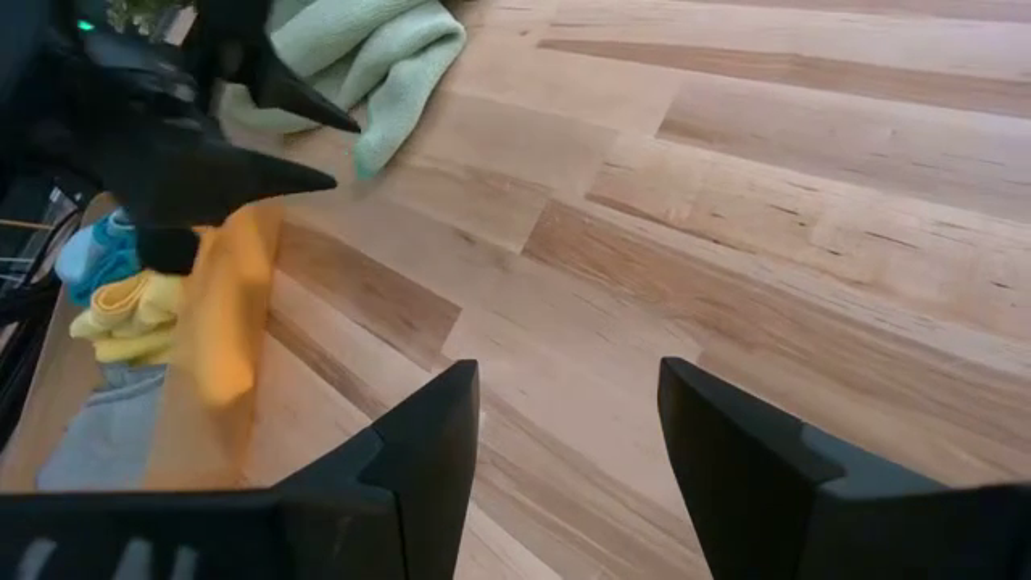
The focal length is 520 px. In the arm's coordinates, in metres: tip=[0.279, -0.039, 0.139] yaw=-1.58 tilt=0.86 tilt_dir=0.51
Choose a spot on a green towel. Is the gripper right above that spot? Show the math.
Green towel: pixel (374, 49)
Going straight down, the gripper lands at: (719, 440)
Offset right in the picture ≈ -0.210 m
Offset up in the picture ≈ 0.297 m
Picture right, in the arm's axes = (cos(yaw), sin(yaw)) = (cos(-1.58), sin(-1.58)) = (-0.009, -1.000)
Picture up, in the arm's axes = (-sin(yaw), cos(yaw)) = (1.000, -0.009)
Move = offset right × picture right + offset up × picture up = -0.210 × (-0.009, -1.000) + 0.297 × (1.000, -0.009) = (0.299, 0.207) m
Target = tip + move = (0.279, -0.039) + (0.299, 0.207) = (0.578, 0.168) m
Length of the move = √(0.299² + 0.207²) = 0.364 m
Lined up (within 0.02 m)? 0.364 ≥ 0.02, so no
